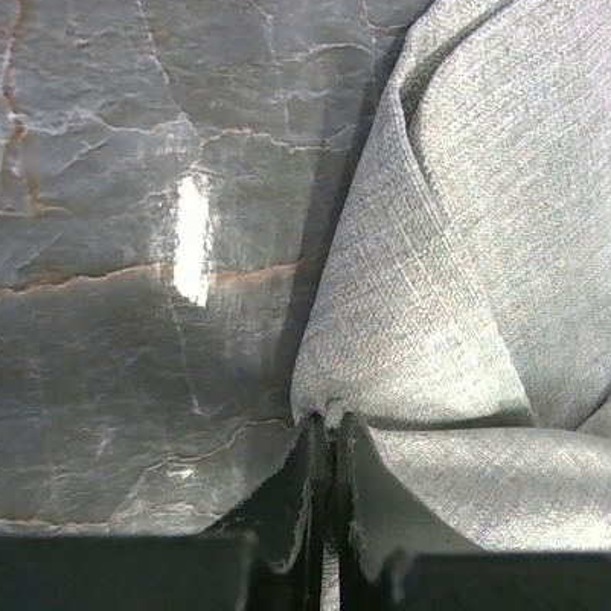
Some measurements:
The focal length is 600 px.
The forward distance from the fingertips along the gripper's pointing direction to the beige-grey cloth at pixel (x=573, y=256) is 2.4 inches.
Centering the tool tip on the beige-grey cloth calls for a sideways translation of 2.9 inches right.
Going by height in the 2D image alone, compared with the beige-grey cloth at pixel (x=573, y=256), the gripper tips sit lower.
